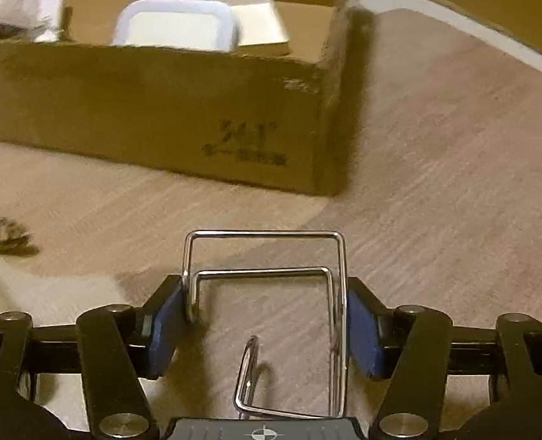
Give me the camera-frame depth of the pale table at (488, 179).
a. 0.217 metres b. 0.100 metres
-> a
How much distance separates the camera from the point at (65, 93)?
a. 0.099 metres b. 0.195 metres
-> b
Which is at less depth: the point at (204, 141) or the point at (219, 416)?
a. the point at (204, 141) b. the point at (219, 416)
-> b
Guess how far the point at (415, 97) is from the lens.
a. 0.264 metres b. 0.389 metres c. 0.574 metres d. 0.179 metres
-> a
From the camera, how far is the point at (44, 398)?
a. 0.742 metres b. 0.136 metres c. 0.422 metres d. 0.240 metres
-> b
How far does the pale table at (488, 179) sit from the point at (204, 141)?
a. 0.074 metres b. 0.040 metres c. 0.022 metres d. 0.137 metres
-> d
